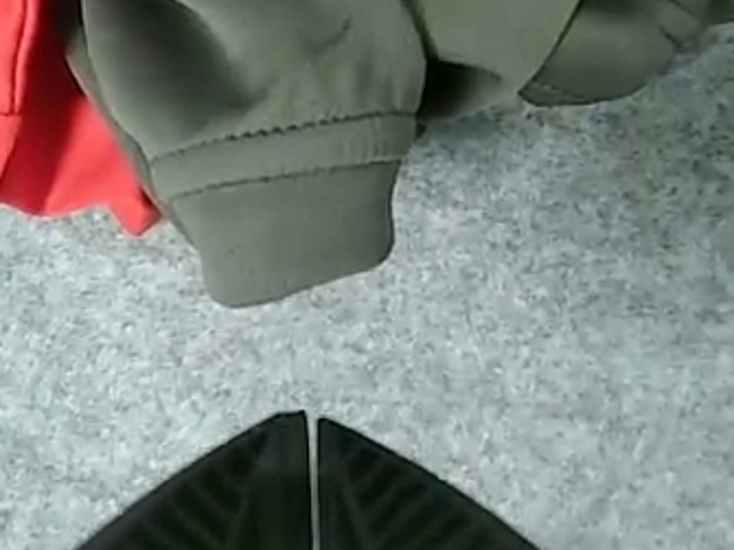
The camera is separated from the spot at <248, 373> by 24 cm.
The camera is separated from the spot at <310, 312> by 23 cm.
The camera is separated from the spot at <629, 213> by 22 cm.
